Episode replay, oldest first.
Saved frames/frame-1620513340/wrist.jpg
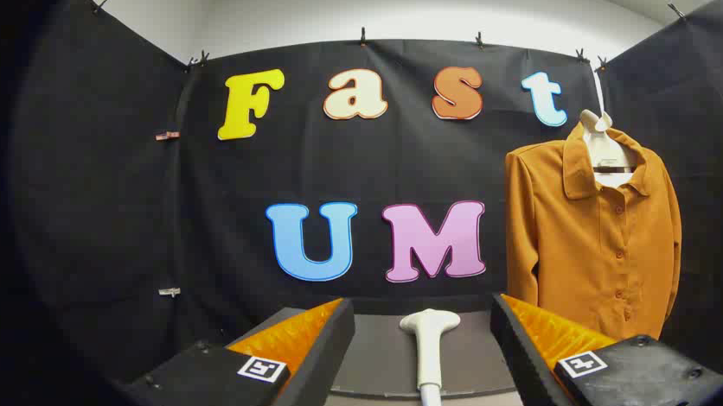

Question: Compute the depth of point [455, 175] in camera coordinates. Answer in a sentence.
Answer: Point [455, 175] sits about 95.4 cm away.

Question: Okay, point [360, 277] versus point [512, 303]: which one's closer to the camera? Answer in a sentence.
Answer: Point [512, 303] is closest.

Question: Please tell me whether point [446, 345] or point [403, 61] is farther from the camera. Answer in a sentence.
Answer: That would be point [403, 61].

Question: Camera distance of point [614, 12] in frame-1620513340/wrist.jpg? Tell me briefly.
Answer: Roughly 90.5 cm from the viewpoint.

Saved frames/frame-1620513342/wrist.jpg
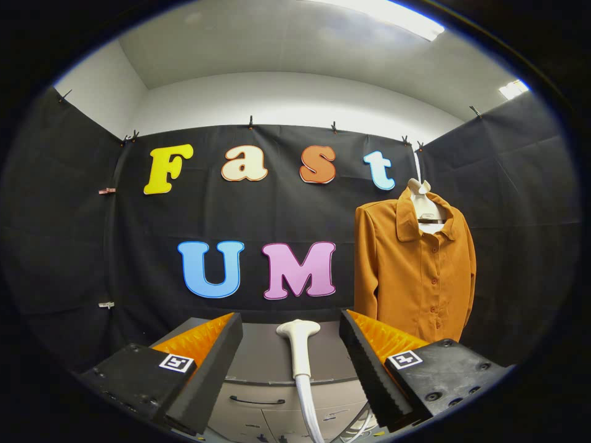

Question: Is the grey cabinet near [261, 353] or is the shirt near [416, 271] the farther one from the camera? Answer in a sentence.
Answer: The shirt is further away.

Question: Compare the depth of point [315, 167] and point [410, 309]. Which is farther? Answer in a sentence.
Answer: I'd go with point [315, 167].

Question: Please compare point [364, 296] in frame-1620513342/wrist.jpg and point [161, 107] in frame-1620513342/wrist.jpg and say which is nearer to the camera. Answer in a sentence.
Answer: That would be point [364, 296] in frame-1620513342/wrist.jpg.

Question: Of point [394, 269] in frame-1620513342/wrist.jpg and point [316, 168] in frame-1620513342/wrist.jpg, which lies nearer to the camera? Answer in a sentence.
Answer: Point [394, 269] in frame-1620513342/wrist.jpg sits closer.

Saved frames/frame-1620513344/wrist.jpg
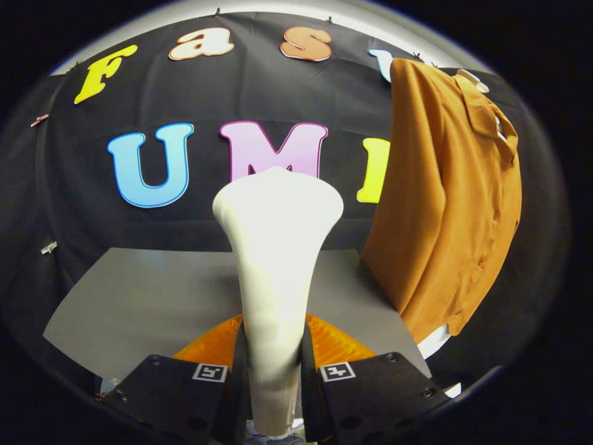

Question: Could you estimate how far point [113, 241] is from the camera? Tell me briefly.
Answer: 54.3 cm or so.

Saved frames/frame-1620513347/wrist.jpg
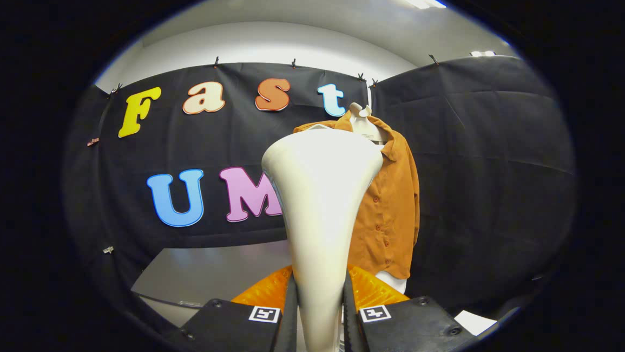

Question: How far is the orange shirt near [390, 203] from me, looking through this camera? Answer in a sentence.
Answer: I'd estimate 48.1 cm.

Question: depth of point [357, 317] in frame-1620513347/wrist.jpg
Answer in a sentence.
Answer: It's roughly 5.5 cm from the lens.

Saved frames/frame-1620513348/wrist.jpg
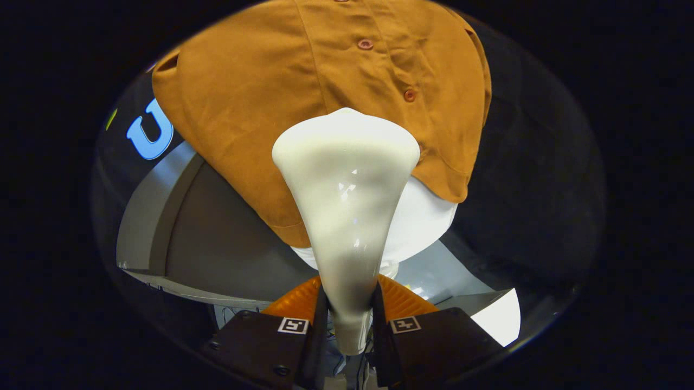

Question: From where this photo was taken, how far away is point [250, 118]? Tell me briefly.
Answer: Looks like 12.8 cm.

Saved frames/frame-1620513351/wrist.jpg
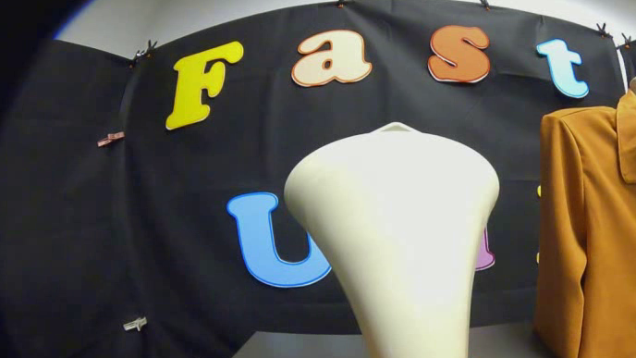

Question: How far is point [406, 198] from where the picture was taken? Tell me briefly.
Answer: 10.2 cm from the camera.

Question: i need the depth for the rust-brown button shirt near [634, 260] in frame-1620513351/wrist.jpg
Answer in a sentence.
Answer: That's 20.6 cm.

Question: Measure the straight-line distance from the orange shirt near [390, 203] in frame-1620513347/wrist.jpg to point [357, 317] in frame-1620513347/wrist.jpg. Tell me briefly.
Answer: roughly 47.5 cm

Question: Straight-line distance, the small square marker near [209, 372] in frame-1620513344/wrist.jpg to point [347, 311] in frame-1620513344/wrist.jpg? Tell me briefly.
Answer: Approximately 20.8 cm.

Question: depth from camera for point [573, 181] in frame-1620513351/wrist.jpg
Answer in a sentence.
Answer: I'd say 25.9 cm.

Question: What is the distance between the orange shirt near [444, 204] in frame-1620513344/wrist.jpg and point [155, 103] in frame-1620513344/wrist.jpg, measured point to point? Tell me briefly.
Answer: approx 76.4 cm

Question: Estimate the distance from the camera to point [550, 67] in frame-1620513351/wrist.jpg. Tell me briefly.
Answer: Somewhere near 78.5 cm.

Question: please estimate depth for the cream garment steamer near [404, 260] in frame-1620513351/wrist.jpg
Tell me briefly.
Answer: 9.5 cm.

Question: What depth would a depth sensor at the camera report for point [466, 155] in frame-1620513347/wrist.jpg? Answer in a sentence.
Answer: I'd say 65.2 cm.

